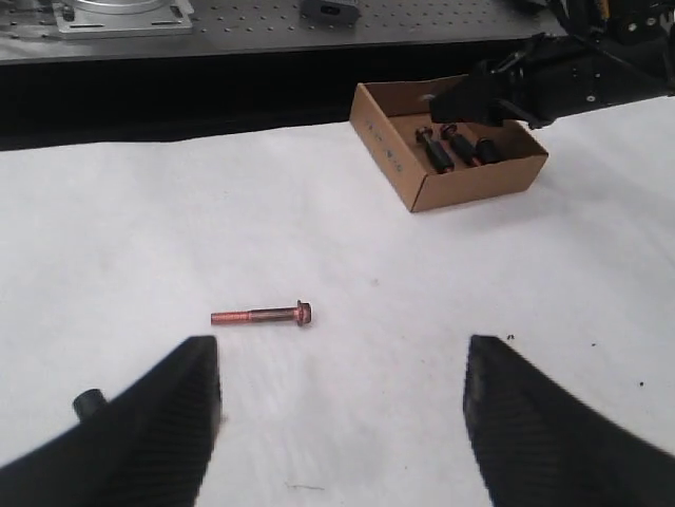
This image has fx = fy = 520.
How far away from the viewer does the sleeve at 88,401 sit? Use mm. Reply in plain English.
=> Around 318 mm.
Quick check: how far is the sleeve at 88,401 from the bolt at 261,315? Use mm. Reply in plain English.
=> Looks like 124 mm.
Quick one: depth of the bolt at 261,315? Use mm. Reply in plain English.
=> The bolt at 261,315 sits about 387 mm away.
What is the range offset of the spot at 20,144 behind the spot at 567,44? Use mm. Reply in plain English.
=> The spot at 20,144 sits 96 mm further back.
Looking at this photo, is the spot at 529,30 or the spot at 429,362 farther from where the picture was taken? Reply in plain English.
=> It would be the spot at 529,30.
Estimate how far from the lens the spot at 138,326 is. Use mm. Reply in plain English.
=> Roughly 374 mm.
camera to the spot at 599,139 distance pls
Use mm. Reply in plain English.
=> The camera is 660 mm from the spot at 599,139.
